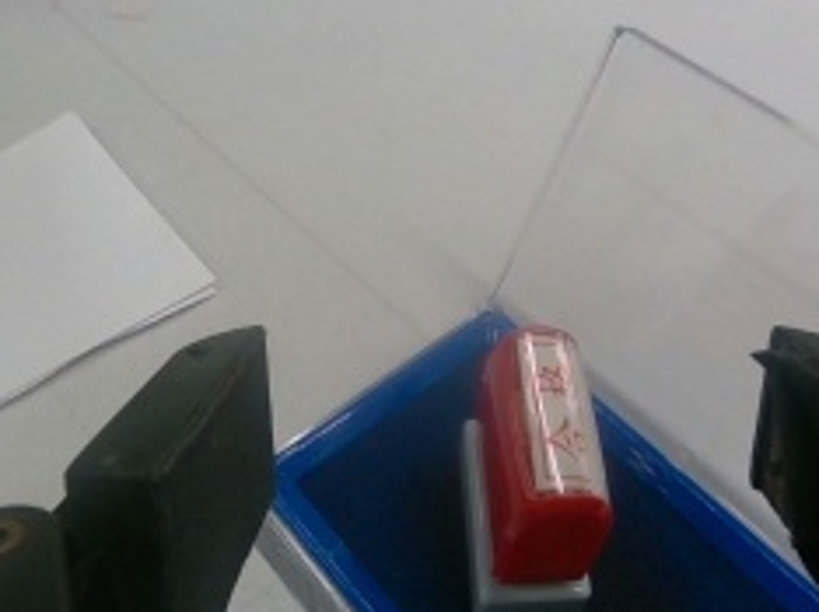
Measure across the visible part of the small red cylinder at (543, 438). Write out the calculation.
Actual size ≈ 5.1 cm
Edge pixels: (533, 327), (556, 581)
Size in pixels = √((556 − 533)² + (581 − 327)²) = 255 px
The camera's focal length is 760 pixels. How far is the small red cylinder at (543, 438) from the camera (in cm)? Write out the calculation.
Distance = focal length × actual size / size in pixels = 760 × 5.1 / 255 = 15.2 cm
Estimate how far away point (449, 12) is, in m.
0.339
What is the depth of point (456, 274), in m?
0.246
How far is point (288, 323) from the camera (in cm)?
23.2
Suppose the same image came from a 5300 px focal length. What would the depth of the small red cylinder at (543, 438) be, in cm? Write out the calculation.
Distance = focal length × actual size / size in pixels = 5300 × 5.1 / 255 = 106.0 cm
